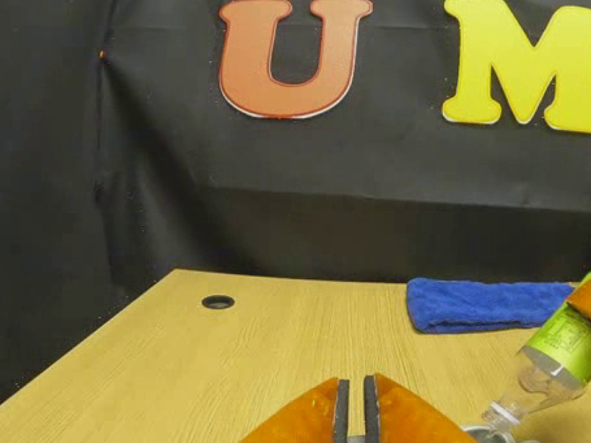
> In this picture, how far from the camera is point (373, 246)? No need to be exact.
The camera is 75 cm from point (373, 246).
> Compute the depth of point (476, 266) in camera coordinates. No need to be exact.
71 cm, roughly.
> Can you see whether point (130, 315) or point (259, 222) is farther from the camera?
Point (259, 222).
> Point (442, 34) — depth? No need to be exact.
Estimated at 67 cm.
